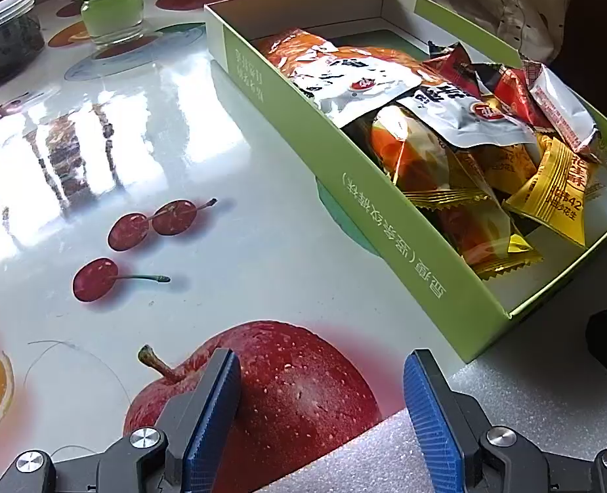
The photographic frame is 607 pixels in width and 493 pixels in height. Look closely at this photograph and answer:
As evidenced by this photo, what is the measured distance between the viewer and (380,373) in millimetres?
126

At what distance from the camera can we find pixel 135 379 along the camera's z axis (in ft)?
0.400

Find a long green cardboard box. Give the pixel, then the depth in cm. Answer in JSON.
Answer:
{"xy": [388, 224], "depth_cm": 13.7}

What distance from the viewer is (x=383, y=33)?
0.267 m

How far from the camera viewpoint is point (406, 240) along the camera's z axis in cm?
13.1

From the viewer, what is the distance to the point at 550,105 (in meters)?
0.162

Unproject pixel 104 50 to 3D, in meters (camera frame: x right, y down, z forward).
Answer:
(-0.161, -0.158, 0.269)

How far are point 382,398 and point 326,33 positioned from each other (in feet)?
0.807

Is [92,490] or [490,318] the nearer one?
[92,490]

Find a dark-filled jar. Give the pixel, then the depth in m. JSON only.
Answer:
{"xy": [7, 37], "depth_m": 0.248}

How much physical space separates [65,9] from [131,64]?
249mm

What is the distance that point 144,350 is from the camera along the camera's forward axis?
0.421 feet

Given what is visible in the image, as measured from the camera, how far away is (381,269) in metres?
0.150

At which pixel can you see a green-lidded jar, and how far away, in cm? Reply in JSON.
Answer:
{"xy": [112, 4], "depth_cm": 25.6}

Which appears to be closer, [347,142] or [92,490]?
[92,490]

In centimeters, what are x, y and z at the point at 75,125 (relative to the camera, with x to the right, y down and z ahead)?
(-13.7, -7.3, 20.7)

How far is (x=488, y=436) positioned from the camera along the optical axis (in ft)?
0.236

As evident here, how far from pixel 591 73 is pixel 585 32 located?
9.3 cm

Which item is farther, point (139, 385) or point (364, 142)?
point (364, 142)

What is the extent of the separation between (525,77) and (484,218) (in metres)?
0.102
